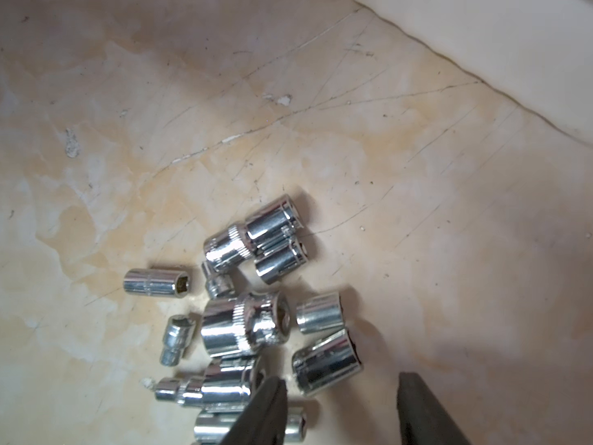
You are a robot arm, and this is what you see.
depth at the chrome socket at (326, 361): 11 centimeters
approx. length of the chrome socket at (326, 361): 3 centimeters
